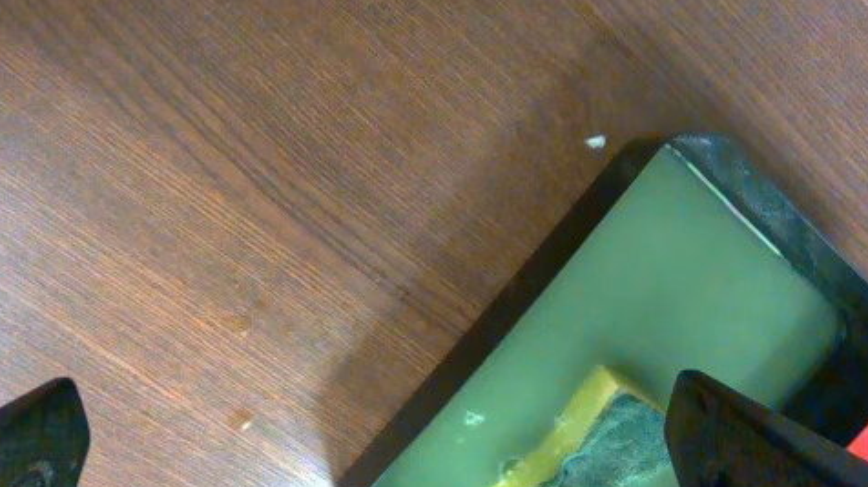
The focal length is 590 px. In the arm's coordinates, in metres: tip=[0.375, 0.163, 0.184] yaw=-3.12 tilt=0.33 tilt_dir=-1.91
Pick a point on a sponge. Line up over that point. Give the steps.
Sponge: at (604, 449)
Spot straight below the gripper: (330, 211)
Offset right in the image ≈ 0.134 m
Offset up in the image ≈ -0.118 m
Image right, in the arm's axes = (cos(yaw), sin(yaw)) = (cos(-3.12), sin(-3.12)) = (-1.000, -0.022)
Image up, in the arm's axes = (-sin(yaw), cos(yaw)) = (0.022, -1.000)
Move = offset right * image right + offset up * image up = 0.134 * (-1.000, -0.022) + (-0.118) * (0.022, -1.000) = (-0.137, 0.115) m
Target = tip + move = (0.375, 0.163) + (-0.137, 0.115) = (0.238, 0.278) m
Distance to move = sqrt((-0.137)^2 + 0.115^2) = 0.179 m
Already lined up (within 0.02 m)? 0.179 >= 0.02, so no
